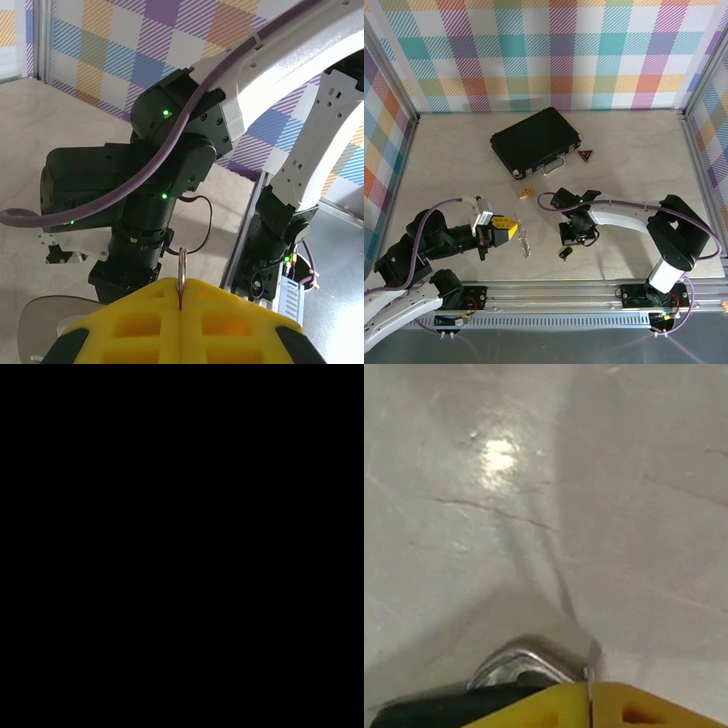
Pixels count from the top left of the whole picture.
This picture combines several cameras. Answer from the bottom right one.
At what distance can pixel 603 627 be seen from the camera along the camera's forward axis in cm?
10.3

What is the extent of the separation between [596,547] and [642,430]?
0.064 ft

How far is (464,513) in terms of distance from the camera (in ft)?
0.316

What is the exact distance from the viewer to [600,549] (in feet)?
0.311

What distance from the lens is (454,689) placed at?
0.118 metres

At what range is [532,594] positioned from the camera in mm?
102

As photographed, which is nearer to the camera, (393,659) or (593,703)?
(593,703)

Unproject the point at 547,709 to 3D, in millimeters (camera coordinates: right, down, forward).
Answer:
(0, 20, 85)

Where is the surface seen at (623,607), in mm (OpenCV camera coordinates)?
(12, 9, 100)

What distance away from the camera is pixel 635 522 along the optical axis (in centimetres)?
9.1

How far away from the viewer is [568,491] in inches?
3.56

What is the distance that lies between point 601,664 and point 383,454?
0.153ft

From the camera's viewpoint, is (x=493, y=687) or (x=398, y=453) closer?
(x=398, y=453)

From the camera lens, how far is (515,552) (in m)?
0.098

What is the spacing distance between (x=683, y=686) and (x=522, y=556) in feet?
0.109

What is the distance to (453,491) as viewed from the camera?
0.310ft

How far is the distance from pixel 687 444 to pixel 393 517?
0.045 metres

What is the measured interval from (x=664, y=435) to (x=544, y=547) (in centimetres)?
2.5

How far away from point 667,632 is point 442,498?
0.039m

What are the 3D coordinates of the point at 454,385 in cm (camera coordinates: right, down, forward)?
(-1.2, -2.1, 8.5)

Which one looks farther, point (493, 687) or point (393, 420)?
point (493, 687)
